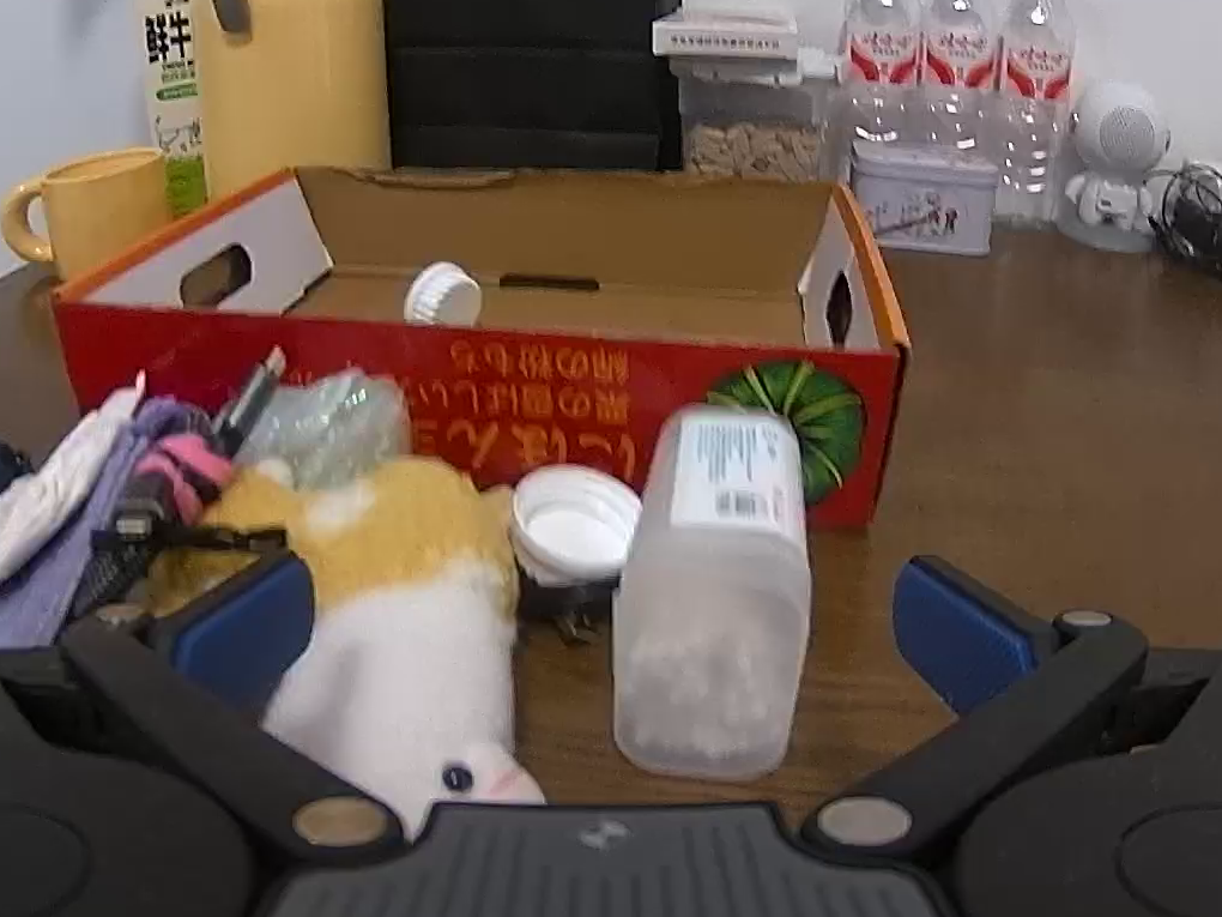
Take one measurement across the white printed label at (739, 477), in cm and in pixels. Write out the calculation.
True size ≈ 2.9 cm
Edge pixels: (677, 470), (793, 483)
Size in the image = sqrt((793 - 677)^2 + (483 - 470)^2) = 117 px
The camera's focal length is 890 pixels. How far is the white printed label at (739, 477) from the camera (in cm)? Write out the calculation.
Distance from the camera = focal length * true size / size in the image = 890 * 2.9 / 117 = 22.1 cm
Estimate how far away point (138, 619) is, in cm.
9.1
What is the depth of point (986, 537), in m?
0.29
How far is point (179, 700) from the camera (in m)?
0.07
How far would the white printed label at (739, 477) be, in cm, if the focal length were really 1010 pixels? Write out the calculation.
Distance from the camera = focal length * true size / size in the image = 1010 * 2.9 / 117 = 25.0 cm
